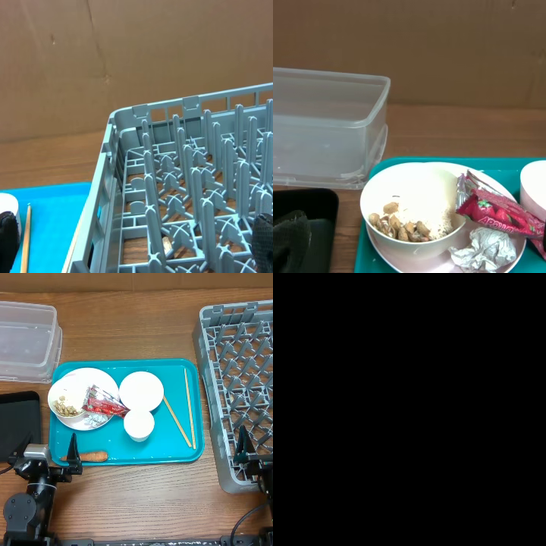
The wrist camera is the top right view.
[INFO] shift to point the fingers at the scraps located at (404, 225): 2 centimetres left, 12 centimetres down
[INFO] the scraps located at (404, 225) z distance from camera: 26 centimetres
